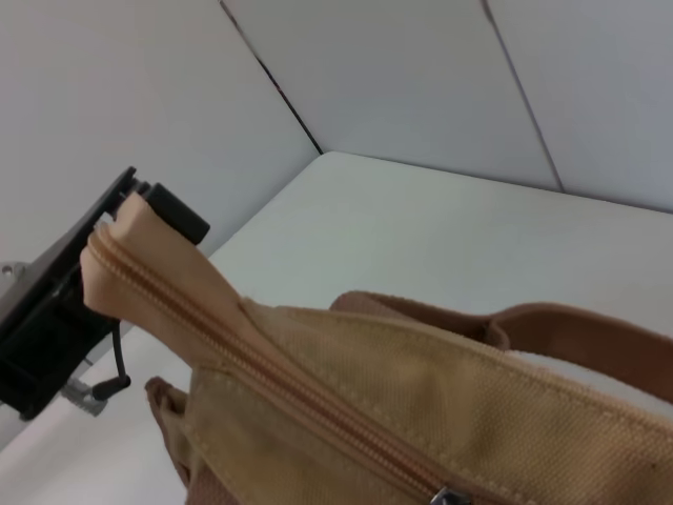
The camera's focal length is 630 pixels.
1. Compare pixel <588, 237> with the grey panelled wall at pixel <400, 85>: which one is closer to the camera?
Pixel <588, 237>.
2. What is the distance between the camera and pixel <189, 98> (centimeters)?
76.7 cm.
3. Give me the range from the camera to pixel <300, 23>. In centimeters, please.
65.2 cm.
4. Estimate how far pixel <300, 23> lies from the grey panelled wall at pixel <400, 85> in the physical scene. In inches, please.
5.3 in.
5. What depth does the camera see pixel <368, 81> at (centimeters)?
63.9 cm.
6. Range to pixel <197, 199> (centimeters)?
80.4 cm.
